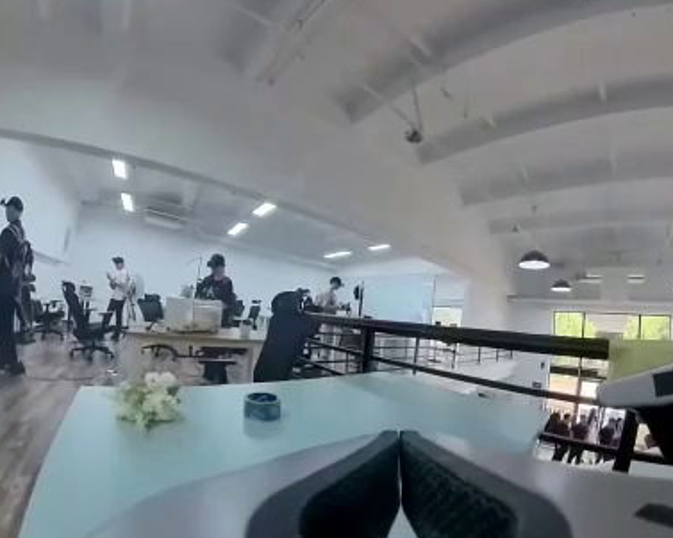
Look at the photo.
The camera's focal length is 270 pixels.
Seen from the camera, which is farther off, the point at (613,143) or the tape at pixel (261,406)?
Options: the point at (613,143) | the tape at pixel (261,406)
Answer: the point at (613,143)
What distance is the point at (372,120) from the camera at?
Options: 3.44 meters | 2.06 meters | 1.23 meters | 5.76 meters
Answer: 3.44 meters
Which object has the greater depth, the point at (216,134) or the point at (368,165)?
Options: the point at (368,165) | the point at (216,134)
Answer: the point at (368,165)
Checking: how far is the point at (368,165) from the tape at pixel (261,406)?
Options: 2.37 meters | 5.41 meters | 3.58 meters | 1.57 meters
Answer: 3.58 meters
